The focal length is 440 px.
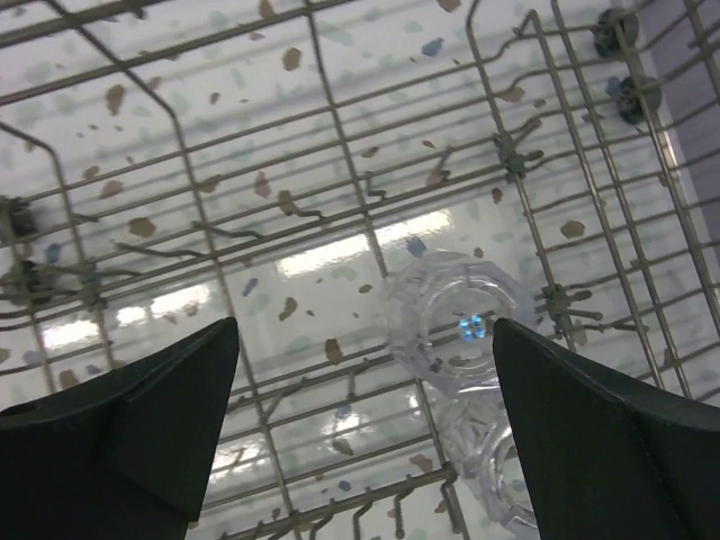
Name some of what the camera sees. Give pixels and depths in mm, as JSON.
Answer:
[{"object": "racked tumbler", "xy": [453, 321], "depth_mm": 213}]

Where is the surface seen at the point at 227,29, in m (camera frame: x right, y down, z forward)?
(-0.109, -0.191, 0.338)

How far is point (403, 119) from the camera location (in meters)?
0.342

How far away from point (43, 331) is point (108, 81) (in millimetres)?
199

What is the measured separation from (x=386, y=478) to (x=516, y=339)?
0.822ft

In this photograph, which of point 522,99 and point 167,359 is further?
point 522,99

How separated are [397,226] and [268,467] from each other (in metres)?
0.208

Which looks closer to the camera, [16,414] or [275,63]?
[16,414]

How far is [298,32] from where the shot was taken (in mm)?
343

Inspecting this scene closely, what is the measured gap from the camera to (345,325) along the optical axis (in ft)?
1.108

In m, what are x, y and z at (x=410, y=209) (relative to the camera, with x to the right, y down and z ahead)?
(0.032, -0.051, 0.341)

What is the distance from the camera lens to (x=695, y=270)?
1.118 ft

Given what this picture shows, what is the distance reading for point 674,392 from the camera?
0.338 meters

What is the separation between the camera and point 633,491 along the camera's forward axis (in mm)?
71

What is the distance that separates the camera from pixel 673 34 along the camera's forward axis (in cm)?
33.6

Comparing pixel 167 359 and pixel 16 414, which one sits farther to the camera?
pixel 167 359

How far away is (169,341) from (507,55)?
343mm

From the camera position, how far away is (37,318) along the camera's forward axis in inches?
13.06
